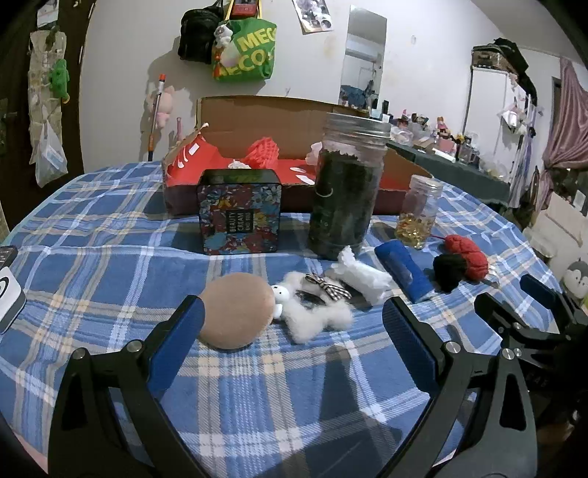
> Now determine: the floral tin at (239, 217) or point (368, 235), which is farther from the camera?
Point (368, 235) is farther.
> i need the depth for the checked bow at (331, 289)
About 6.1 inches from the camera.
> Range to the blue plaid tablecloth at (110, 265)?
Somewhere near 6.0 inches.
> Could you estimate how far point (197, 261) is from the camera?
Maybe 7.1 inches.
> Compare the white soft wad at (362, 272) with the tan round puff at (237, 314): which one is closer to the camera?
I'd say the tan round puff.
